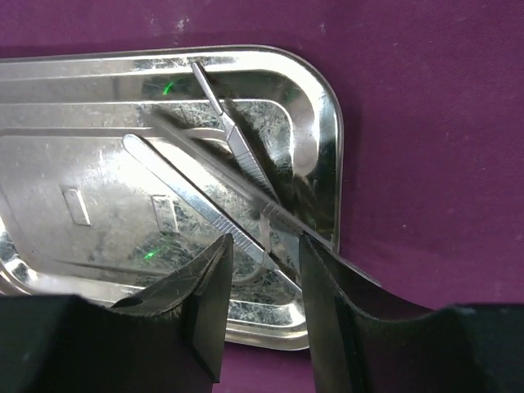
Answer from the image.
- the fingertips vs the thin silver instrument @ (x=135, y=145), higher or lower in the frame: Lower.
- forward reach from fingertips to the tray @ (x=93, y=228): 0.031m.
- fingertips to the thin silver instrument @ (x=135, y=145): 0.080m.
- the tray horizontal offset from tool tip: Left: 0.106m.
